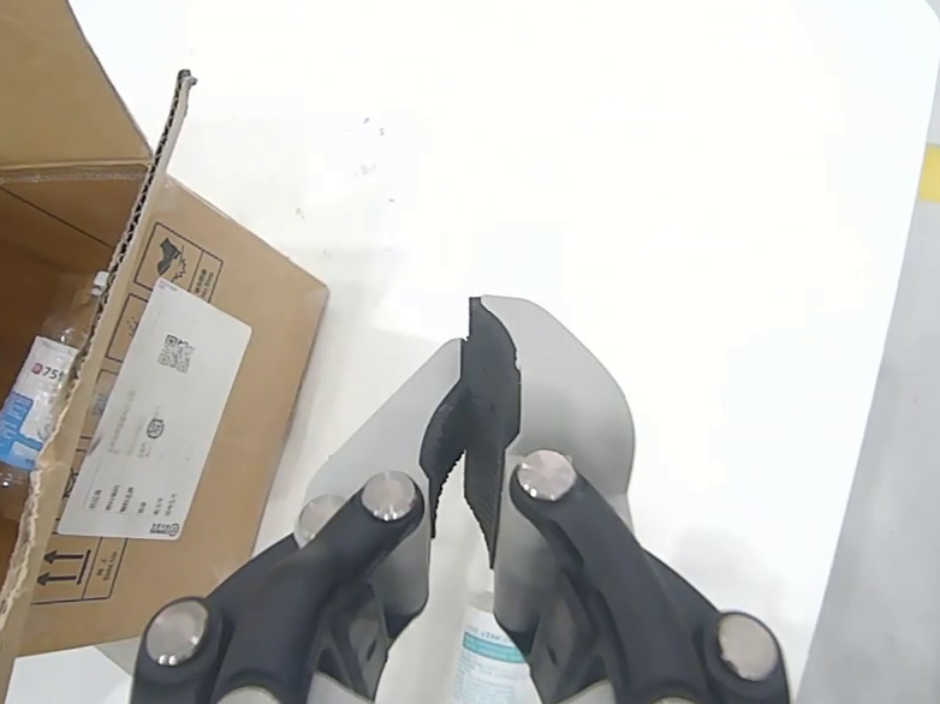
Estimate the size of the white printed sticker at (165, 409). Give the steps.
Physical size: about 12.6 cm
Opposite edges: (116, 536), (207, 303)
Size in pixels = sqrt((207 - 116)^2 + (536 - 303)^2) = 250 px
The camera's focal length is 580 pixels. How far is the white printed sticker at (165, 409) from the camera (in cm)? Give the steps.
Depth = focal length * physical size / size in pixels = 580 * 12.6 / 250 = 29.2 cm
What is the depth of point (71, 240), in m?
0.426
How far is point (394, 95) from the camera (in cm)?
46.1
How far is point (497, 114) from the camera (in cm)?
42.2
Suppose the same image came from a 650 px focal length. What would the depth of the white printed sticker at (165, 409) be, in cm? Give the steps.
Depth = focal length * physical size / size in pixels = 650 * 12.6 / 250 = 32.8 cm
